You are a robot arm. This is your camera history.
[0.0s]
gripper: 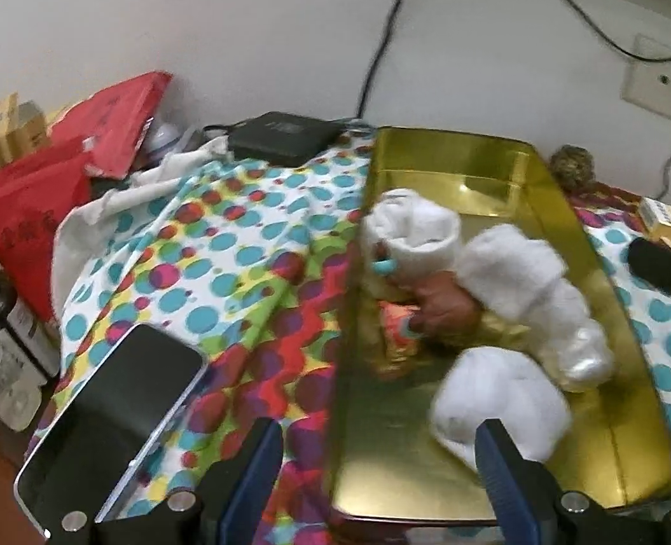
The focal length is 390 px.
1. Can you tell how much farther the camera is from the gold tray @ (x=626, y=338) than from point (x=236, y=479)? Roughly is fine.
approximately 8cm
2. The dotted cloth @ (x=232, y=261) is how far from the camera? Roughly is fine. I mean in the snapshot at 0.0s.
approximately 29cm
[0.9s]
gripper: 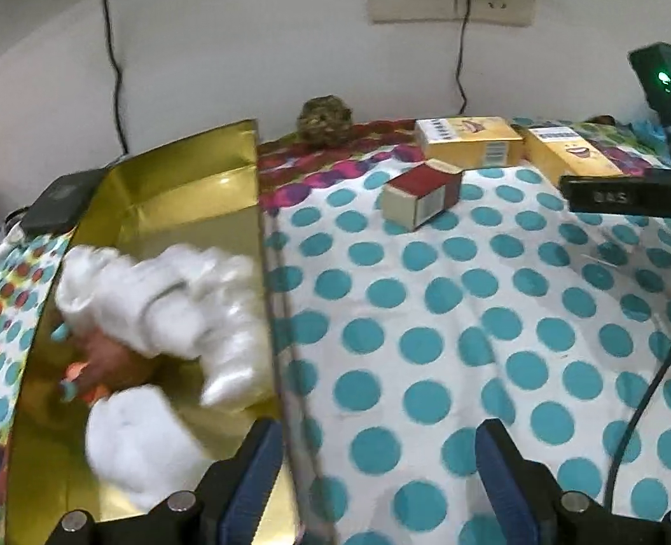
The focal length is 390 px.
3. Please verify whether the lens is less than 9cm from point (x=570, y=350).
no
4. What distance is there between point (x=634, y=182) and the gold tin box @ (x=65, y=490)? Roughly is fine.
approximately 36cm
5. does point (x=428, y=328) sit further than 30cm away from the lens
no
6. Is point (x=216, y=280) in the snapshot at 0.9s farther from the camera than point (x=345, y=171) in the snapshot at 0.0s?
no
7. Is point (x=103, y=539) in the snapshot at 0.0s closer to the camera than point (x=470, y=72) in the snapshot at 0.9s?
yes
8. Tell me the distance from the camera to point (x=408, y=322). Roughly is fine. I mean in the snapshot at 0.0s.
approximately 20cm
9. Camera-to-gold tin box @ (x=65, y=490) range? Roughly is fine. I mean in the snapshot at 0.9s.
approximately 16cm
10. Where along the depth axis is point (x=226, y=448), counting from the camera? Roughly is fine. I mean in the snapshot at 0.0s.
approximately 18cm
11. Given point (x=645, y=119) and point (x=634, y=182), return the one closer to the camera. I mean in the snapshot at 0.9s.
point (x=634, y=182)
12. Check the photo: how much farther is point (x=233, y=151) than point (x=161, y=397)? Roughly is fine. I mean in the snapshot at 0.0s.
approximately 22cm
